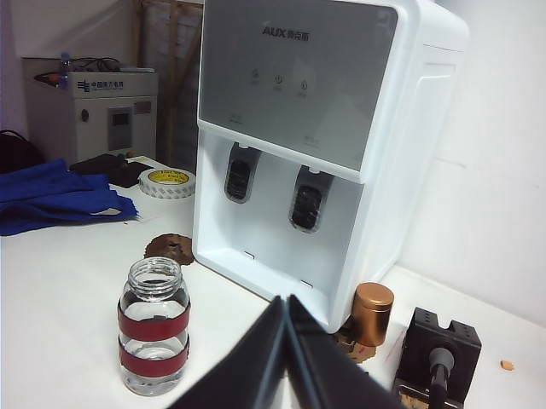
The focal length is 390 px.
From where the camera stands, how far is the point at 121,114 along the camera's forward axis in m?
1.82

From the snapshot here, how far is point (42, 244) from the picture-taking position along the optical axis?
1.846ft

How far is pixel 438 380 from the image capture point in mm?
334

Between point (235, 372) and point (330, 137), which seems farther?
point (330, 137)

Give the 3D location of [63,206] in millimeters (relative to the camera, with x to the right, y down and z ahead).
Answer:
(-336, 5, 612)

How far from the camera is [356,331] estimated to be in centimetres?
48.1

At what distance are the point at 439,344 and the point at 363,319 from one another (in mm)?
93

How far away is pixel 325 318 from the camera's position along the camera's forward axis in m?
0.47

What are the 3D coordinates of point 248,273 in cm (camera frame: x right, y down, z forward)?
(-4.0, 9.7, 53.4)

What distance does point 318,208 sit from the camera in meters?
0.44

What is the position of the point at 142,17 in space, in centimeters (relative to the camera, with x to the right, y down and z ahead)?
(-72.1, -98.9, 207.0)

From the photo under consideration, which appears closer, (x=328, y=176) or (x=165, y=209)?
(x=328, y=176)

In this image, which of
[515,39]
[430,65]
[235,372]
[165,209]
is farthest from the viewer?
[165,209]

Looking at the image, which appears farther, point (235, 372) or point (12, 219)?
point (12, 219)

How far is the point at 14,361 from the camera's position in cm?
37.8

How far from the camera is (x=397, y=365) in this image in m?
0.45

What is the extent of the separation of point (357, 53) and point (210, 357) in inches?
13.51

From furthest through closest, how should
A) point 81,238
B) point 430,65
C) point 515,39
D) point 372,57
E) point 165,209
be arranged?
point 165,209
point 81,238
point 515,39
point 430,65
point 372,57

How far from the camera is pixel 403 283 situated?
0.62m

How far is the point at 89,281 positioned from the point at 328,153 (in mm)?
348

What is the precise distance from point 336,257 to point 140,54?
2069mm

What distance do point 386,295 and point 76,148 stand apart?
162.9 centimetres

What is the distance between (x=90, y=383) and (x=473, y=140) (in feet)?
1.85
